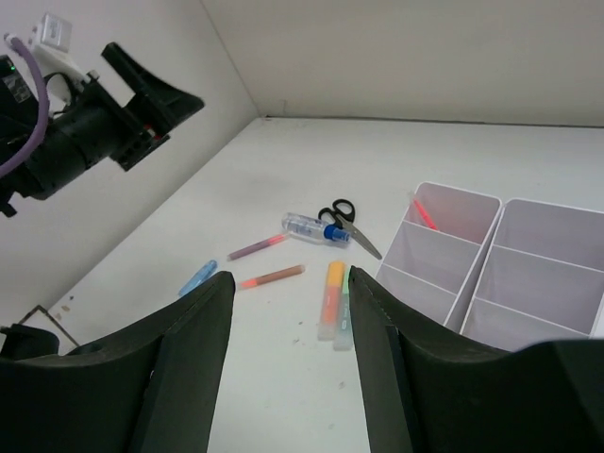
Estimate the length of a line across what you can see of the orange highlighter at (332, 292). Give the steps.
Actual span: about 11.5 cm
Opposite edges: (325, 340), (337, 261)
Apparent span = sqrt((337 - 325)^2 + (340 - 261)^2) = 80 px
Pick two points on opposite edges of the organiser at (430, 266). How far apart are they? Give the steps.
Actual span: about 9.9 cm
Opposite edges: (395, 235), (481, 266)
Apparent span = sqrt((481 - 395)^2 + (266 - 235)^2) = 91 px
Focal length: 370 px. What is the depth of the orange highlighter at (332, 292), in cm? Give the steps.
Depth = focal length * actual span / apparent span = 370 * 11.5 / 80 = 53.2 cm
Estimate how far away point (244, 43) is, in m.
0.935
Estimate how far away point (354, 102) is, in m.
0.863
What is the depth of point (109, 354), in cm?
6.9
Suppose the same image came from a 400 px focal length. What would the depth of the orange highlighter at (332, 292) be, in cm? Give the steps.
Depth = focal length * actual span / apparent span = 400 * 11.5 / 80 = 57.5 cm
